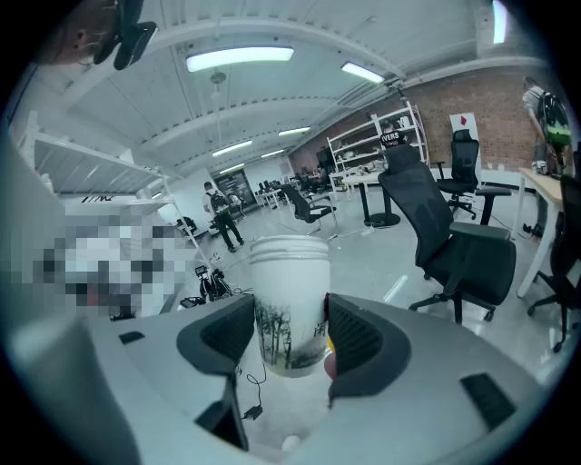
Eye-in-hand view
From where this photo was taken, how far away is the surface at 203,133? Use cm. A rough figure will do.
259cm

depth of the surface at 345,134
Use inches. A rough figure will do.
155in

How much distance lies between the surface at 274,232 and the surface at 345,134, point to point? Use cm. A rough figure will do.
407cm

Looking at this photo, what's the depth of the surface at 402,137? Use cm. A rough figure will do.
218cm

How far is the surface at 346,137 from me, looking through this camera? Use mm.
4219mm

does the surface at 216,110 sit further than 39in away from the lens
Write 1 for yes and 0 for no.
1

